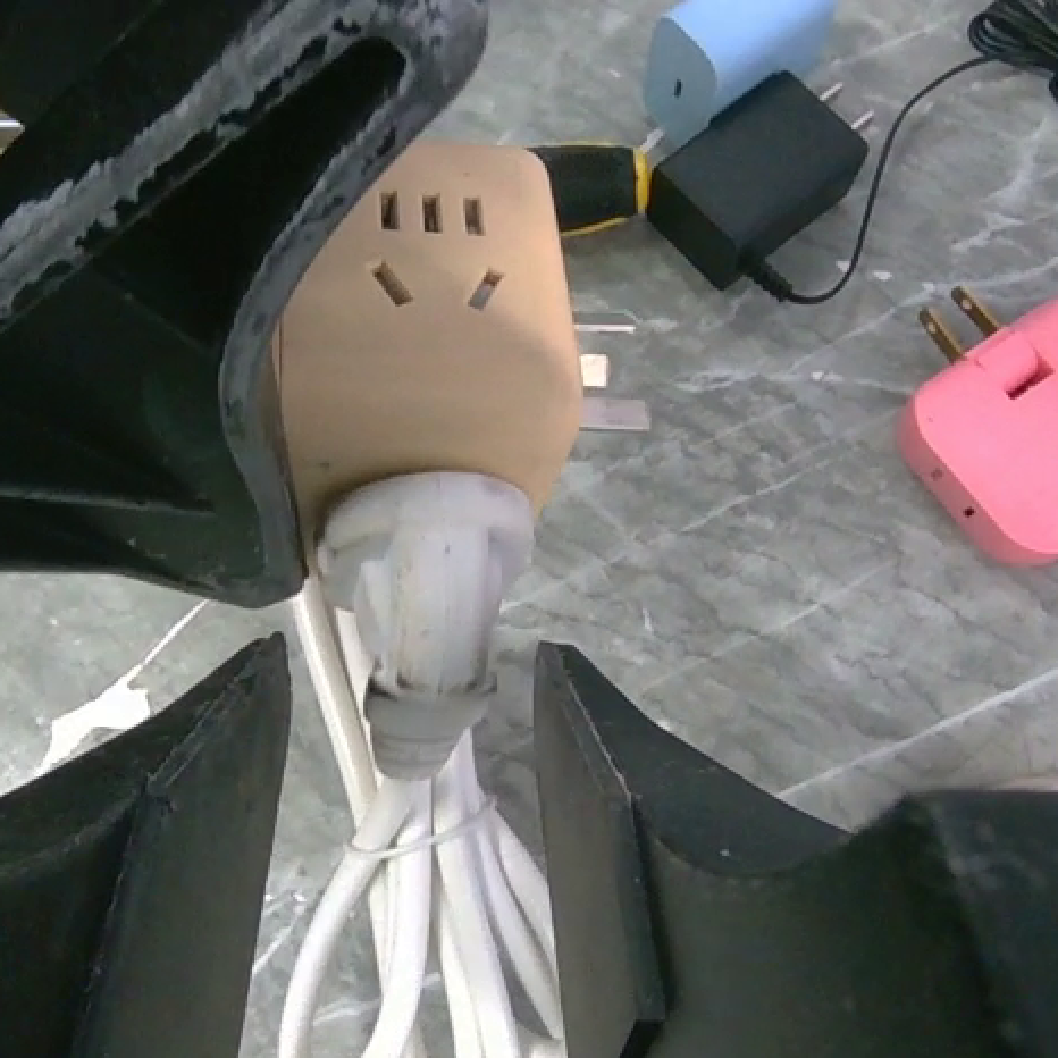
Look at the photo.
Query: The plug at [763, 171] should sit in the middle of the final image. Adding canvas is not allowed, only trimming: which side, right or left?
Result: left
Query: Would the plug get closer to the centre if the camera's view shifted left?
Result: no
